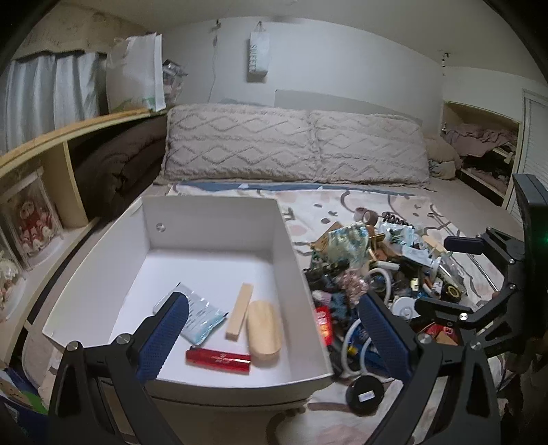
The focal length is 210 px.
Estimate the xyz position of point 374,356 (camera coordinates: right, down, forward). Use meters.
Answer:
(0.138, 0.163, 0.226)

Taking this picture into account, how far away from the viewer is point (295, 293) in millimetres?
230

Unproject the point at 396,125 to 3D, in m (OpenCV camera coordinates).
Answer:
(0.653, -0.581, 0.855)

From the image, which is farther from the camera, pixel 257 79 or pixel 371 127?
pixel 257 79

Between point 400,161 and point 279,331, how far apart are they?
99.1 centimetres

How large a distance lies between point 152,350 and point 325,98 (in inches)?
57.08

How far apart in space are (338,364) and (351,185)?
0.774 metres

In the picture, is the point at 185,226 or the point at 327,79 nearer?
the point at 185,226

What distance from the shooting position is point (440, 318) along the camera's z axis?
0.113m

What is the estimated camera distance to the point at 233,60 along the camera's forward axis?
946 millimetres

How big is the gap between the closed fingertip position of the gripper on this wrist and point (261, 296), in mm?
204

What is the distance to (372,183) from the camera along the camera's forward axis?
848mm

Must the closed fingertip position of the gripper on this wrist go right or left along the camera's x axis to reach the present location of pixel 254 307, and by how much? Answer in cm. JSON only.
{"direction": "left", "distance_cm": 2.4}

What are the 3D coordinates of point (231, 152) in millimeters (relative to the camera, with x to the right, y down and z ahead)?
(-156, -322, 761)

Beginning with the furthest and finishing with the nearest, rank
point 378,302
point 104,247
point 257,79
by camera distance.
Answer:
1. point 257,79
2. point 104,247
3. point 378,302

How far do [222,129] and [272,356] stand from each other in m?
0.807

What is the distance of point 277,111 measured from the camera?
826 millimetres

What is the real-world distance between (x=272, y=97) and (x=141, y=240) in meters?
1.183

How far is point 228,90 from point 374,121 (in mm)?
877

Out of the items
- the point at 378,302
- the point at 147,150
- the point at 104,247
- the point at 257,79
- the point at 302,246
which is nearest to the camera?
the point at 378,302

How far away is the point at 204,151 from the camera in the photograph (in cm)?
74.1

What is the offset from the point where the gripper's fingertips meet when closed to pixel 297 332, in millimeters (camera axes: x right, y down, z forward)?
(28, 70, 81)

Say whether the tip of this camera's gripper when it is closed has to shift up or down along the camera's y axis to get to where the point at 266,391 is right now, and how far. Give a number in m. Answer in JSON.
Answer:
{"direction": "down", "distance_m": 0.074}

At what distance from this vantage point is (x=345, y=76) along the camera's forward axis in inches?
40.06

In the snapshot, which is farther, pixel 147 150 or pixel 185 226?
pixel 147 150

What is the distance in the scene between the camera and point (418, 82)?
972 millimetres

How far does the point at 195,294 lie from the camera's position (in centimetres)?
29.9
